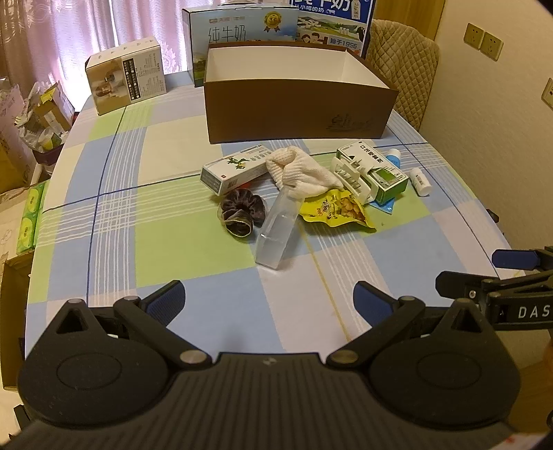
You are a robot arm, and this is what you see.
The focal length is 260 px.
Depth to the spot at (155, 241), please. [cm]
31.2
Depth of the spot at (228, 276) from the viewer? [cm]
29.0
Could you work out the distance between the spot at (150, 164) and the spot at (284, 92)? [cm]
24.9
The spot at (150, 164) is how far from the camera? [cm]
39.7
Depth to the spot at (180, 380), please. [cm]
4.9
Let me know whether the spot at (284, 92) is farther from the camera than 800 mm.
No.
